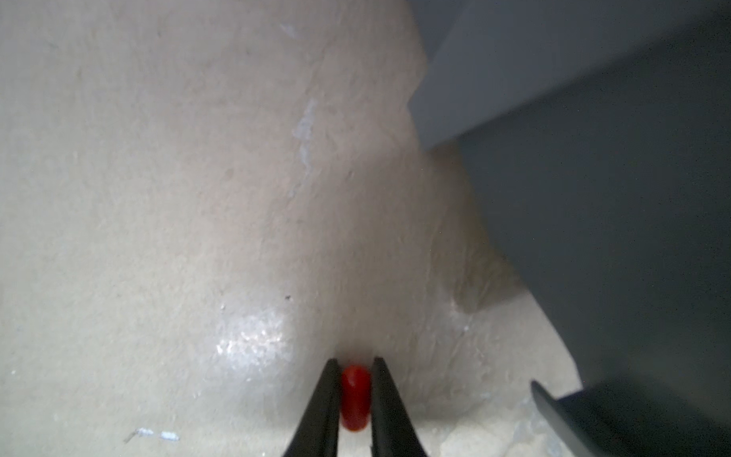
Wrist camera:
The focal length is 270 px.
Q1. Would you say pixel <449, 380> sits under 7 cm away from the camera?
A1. No.

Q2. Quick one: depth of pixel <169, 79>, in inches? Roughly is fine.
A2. Roughly 3 in from the viewpoint.

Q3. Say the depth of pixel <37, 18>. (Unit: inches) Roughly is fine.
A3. About 3 in.

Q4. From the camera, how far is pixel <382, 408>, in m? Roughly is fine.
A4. Pixel <382, 408> sits about 0.07 m away.

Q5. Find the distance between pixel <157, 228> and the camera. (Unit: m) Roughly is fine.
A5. Roughly 0.09 m.

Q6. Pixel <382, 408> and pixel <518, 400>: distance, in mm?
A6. I'd say 63 mm.

